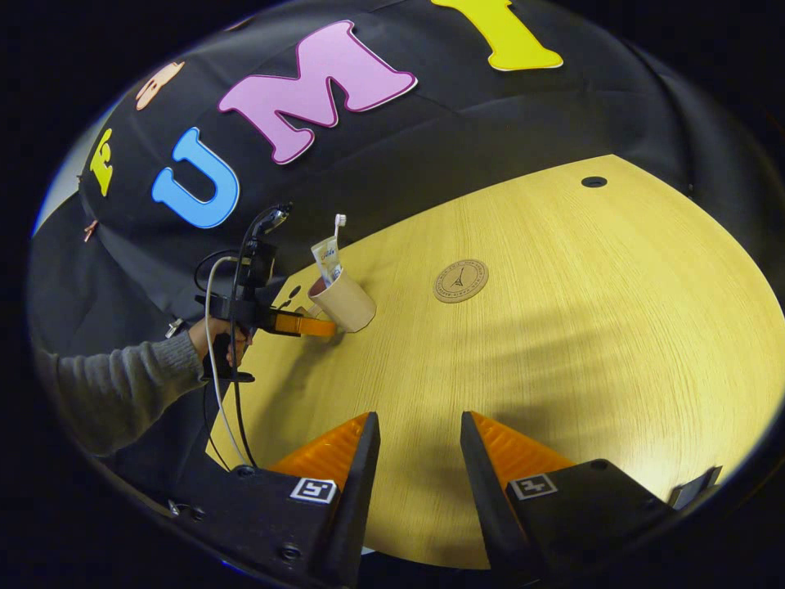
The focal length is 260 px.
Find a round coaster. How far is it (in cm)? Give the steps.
Position in the image: (462, 279)
Opposite edges: (434, 294), (487, 267)
Apparent span = √((487 - 434)² + (294 - 267)²) = 59 px
True span ≈ 9.2 cm
Distance from the camera = focal length × true span / apparent span = 260 × 9.2 / 59 = 40.5 cm
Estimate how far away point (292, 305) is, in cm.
72.3
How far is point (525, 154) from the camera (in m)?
0.464
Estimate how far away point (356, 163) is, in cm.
50.1
